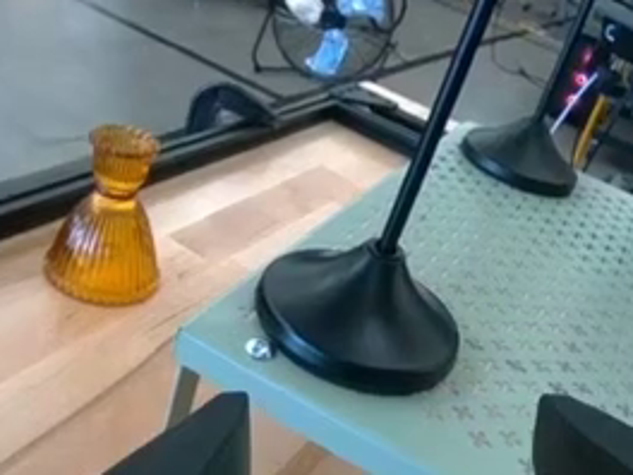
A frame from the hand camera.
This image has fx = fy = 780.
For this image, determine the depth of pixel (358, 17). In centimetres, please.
About 352.8 centimetres
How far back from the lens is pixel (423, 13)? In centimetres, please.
About 389.6 centimetres
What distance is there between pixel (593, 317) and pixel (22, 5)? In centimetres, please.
About 315.3 centimetres
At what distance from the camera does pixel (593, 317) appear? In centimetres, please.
About 32.5 centimetres
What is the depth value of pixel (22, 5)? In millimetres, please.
About 3067 millimetres
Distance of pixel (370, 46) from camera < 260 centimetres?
Nope
